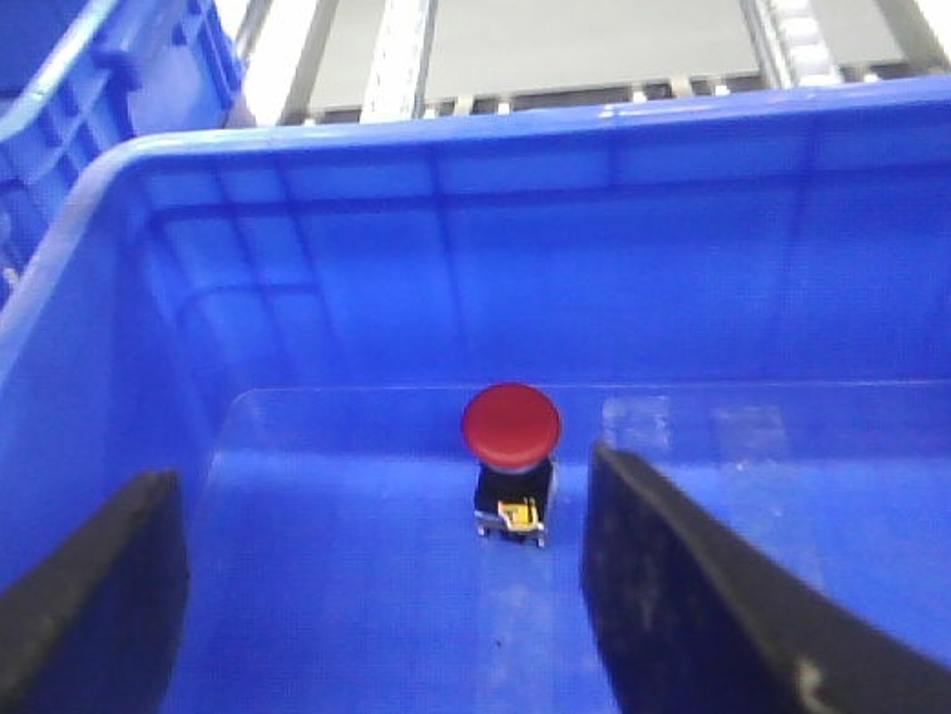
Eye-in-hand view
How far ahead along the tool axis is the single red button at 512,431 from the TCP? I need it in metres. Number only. 0.211
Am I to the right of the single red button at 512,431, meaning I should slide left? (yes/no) no
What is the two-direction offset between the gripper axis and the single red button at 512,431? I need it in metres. 0.053 to the right and 0.108 down
